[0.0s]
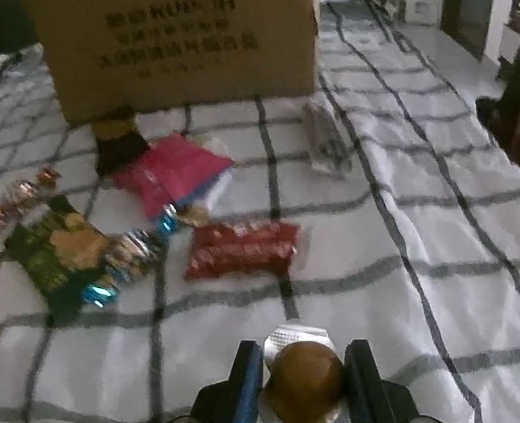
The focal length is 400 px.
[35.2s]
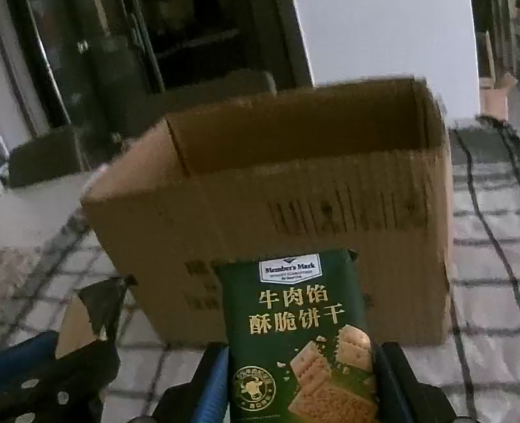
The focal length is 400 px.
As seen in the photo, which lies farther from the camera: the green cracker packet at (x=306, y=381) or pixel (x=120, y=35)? pixel (x=120, y=35)
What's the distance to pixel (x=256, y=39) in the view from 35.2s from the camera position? 153.1 cm
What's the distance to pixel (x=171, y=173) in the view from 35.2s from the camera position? 36.2 cm
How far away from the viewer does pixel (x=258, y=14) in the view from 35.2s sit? 144.2 cm
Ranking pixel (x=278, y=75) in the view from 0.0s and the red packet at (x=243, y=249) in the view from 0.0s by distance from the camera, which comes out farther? pixel (x=278, y=75) in the view from 0.0s
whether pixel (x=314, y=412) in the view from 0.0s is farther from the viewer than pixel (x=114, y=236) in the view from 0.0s no
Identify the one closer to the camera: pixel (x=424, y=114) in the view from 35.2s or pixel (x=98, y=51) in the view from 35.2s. pixel (x=424, y=114) in the view from 35.2s
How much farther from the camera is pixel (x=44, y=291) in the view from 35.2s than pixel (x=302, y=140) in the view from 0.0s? 19.4 cm
